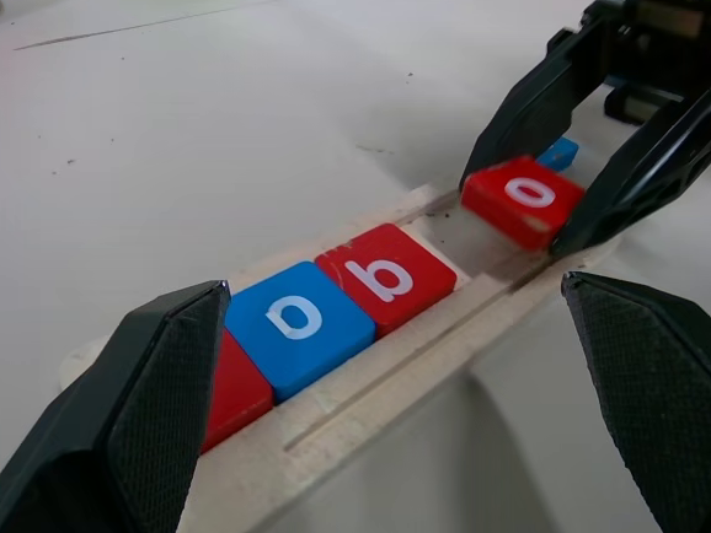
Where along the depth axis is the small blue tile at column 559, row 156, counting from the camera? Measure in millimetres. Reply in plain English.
From the lens, the small blue tile at column 559, row 156 is about 193 millimeters away.
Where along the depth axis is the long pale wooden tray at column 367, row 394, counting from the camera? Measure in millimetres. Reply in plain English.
From the lens, the long pale wooden tray at column 367, row 394 is about 119 millimeters away.
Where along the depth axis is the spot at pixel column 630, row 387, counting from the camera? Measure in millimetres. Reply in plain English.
From the lens, the spot at pixel column 630, row 387 is about 79 millimeters away.
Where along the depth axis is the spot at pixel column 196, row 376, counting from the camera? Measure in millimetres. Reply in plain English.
From the lens, the spot at pixel column 196, row 376 is about 84 millimeters away.
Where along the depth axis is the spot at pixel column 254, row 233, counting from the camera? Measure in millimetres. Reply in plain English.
From the lens, the spot at pixel column 254, row 233 is about 161 millimeters away.
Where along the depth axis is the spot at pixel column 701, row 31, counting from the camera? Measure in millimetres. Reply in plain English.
From the lens, the spot at pixel column 701, row 31 is about 135 millimeters away.
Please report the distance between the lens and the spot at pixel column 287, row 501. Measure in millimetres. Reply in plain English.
The camera sees the spot at pixel column 287, row 501 at a depth of 100 millimeters.
